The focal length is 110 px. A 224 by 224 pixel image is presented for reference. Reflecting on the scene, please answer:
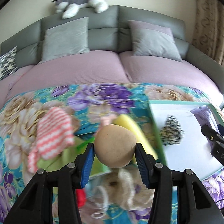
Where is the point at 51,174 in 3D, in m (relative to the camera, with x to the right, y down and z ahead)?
(-0.049, 0.049, 0.064)

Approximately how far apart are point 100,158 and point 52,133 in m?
0.13

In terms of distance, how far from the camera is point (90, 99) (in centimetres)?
31.8

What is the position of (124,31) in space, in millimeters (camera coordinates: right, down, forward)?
(109, -713, 725)

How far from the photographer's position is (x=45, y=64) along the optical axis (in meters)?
0.57

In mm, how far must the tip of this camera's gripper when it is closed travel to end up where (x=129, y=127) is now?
52

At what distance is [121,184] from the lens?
0.13m

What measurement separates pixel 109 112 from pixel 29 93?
1.238ft

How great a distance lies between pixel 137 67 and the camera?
1.712ft

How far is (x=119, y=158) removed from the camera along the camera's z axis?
104mm

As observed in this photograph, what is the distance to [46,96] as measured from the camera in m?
0.33

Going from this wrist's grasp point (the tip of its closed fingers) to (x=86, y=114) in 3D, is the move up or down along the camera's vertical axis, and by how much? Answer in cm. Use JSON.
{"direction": "up", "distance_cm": 3.6}

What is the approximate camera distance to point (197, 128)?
0.24 metres

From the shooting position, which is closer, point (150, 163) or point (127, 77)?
point (150, 163)

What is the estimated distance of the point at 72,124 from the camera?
253 millimetres

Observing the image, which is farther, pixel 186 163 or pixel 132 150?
pixel 186 163

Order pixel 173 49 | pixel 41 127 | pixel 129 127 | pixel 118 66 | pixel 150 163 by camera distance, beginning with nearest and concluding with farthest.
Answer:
pixel 150 163 < pixel 129 127 < pixel 41 127 < pixel 118 66 < pixel 173 49

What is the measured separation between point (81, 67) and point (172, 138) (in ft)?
1.63

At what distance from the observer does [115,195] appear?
0.425ft

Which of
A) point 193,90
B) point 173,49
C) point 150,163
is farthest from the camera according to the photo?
point 173,49

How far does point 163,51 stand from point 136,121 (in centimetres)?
66.9

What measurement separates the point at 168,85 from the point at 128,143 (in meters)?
0.40

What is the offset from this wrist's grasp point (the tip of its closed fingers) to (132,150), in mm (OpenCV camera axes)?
(20, -2, -22)

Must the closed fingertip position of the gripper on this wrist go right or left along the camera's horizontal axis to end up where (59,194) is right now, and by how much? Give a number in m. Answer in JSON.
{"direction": "left", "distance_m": 0.033}

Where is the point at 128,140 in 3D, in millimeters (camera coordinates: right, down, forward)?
(17, 29, 108)

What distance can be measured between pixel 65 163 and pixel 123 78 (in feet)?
1.37

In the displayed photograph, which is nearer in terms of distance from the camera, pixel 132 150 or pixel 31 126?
pixel 132 150
